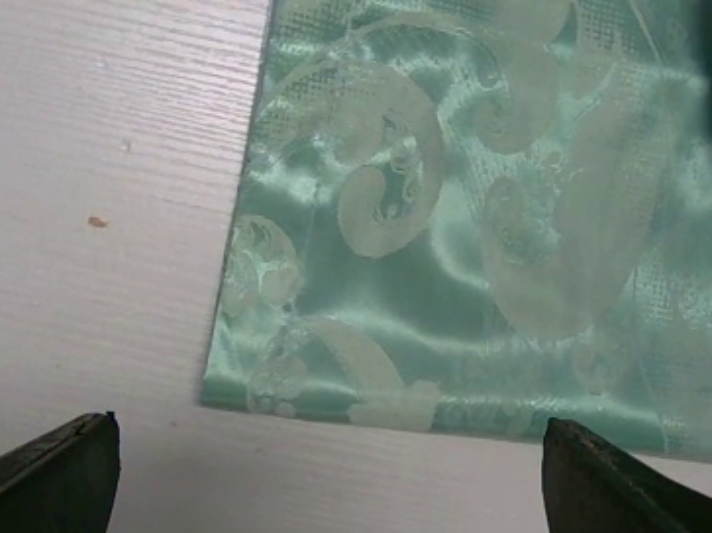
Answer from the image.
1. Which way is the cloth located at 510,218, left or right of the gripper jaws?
right
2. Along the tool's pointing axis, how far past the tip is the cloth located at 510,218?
149 mm
